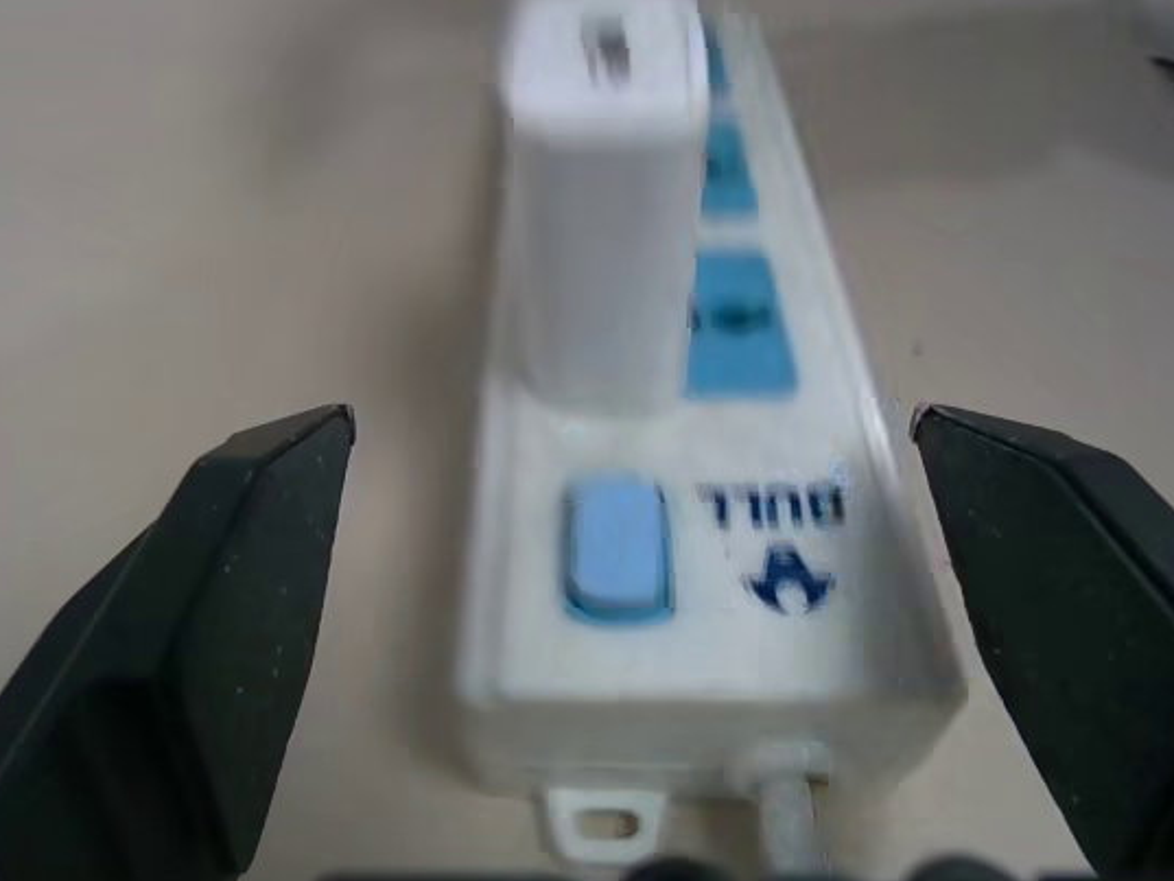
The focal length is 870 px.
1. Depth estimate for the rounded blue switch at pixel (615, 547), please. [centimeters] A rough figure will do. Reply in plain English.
Along the camera's viewing axis, the rounded blue switch at pixel (615, 547) is 11 cm out.
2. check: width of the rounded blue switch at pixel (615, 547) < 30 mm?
Yep
